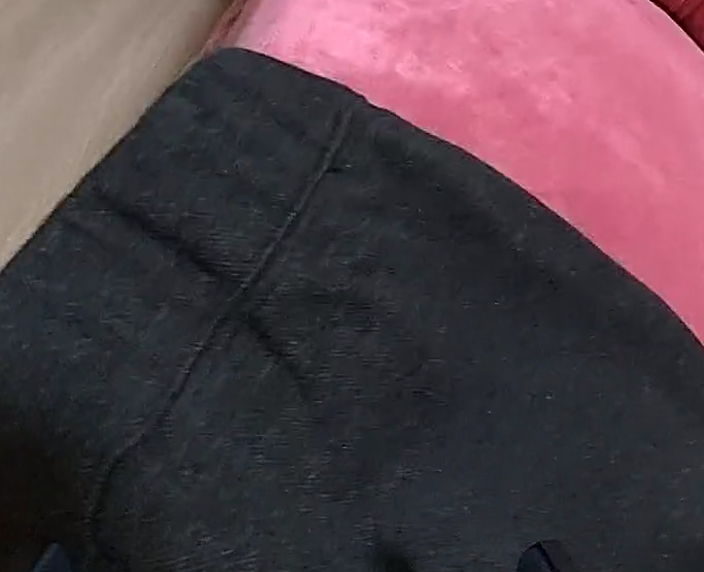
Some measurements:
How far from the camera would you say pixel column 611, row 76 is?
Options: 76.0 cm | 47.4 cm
47.4 cm
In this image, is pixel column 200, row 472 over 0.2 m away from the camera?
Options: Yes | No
No
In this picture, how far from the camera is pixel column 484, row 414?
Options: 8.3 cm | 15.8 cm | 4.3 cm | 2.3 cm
15.8 cm
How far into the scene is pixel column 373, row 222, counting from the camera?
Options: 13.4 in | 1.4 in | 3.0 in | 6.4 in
6.4 in
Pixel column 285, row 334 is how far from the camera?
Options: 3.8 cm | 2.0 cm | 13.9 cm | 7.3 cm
13.9 cm
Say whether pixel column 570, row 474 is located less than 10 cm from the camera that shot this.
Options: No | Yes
No
